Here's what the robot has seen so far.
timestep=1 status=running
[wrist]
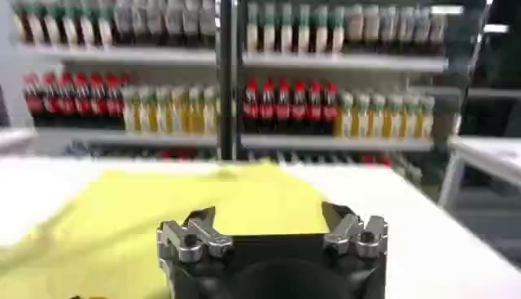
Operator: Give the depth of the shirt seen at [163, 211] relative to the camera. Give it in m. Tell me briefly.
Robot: The shirt seen at [163, 211] sits about 0.35m away.
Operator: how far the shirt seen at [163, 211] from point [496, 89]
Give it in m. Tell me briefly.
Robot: About 2.60m.
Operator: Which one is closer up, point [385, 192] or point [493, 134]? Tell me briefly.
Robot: Going with point [385, 192].
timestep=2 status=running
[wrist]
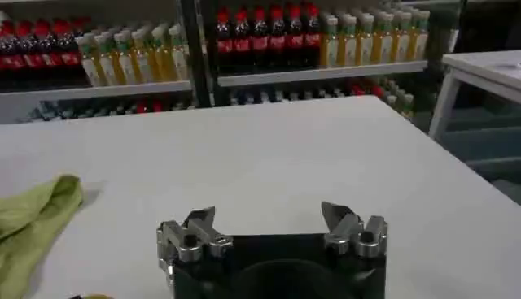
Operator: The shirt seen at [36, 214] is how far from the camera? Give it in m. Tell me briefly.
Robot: It's roughly 0.36m from the lens.
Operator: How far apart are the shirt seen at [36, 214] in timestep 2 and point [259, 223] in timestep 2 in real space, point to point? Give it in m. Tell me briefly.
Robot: It's about 0.30m.
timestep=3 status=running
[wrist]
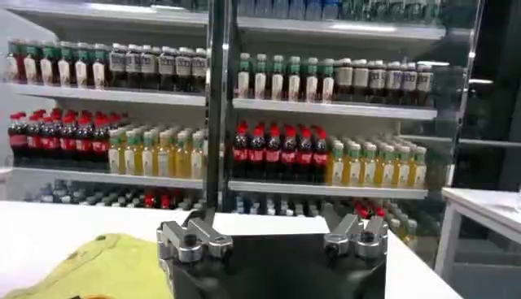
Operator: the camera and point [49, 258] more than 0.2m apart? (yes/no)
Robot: Yes
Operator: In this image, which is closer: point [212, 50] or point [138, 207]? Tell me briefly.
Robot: Point [212, 50] is in front.
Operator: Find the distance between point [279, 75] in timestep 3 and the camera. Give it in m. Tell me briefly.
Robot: I'd say 1.17m.
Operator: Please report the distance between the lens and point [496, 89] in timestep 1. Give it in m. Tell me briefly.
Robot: I'd estimate 2.03m.
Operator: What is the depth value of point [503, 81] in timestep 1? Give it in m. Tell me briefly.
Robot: It's roughly 2.01m from the lens.
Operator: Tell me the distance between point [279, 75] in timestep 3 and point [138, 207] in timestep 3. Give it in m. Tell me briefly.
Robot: Approximately 0.88m.
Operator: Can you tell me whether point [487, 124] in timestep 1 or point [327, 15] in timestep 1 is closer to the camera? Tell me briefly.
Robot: It looks like point [327, 15] in timestep 1 is nearer.
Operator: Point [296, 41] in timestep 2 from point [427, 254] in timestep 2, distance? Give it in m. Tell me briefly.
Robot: Straight line: 0.98m.
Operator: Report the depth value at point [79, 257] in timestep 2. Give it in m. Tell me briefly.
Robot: It's 0.30m away.
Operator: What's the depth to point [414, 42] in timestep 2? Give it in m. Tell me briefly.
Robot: 1.10m or so.
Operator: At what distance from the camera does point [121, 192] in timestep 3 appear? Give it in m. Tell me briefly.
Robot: Approximately 1.37m.
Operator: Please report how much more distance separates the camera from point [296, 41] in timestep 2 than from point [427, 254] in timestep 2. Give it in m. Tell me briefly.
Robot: I'd say 0.80m.
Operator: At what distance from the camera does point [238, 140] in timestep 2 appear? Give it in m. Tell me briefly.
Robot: Depth: 0.52m.
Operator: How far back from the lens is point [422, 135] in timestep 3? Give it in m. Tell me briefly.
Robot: It's roughly 1.28m from the lens.
